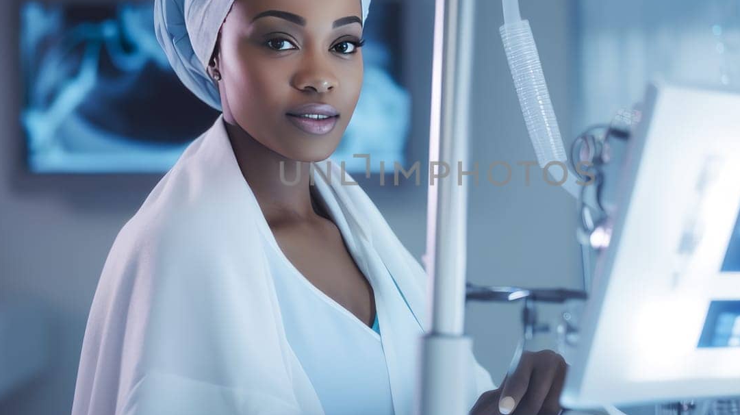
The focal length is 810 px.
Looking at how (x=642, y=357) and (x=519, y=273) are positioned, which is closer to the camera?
(x=642, y=357)

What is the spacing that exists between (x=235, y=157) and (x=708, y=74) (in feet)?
6.29

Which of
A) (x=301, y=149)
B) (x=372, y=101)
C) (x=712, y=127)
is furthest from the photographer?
(x=372, y=101)

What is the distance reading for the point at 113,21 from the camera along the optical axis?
8.42ft

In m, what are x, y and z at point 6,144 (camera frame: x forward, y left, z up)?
(2.69, 1.16, 0.20)

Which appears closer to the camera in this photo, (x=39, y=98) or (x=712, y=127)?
(x=712, y=127)

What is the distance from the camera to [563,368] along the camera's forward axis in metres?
0.87

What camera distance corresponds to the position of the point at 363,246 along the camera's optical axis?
3.67 ft

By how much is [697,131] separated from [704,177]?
0.03 metres

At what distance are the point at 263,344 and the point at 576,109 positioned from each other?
192 centimetres

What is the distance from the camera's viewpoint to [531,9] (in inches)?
102

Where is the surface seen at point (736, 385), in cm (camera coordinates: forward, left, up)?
(48, -22, -11)

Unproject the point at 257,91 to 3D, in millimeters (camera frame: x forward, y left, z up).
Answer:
(1016, 139, 144)

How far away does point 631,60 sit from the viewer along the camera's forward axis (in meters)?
2.54

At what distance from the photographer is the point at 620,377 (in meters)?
0.44

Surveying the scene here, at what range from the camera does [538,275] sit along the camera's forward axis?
8.55 ft

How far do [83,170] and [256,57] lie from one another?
69.5 inches

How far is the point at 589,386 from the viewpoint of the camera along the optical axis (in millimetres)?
429

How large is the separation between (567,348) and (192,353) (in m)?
0.51

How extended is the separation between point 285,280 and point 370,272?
0.16 metres

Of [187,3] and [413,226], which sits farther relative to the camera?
[413,226]

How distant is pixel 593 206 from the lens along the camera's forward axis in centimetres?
49

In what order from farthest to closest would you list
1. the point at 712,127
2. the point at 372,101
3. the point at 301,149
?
the point at 372,101
the point at 301,149
the point at 712,127
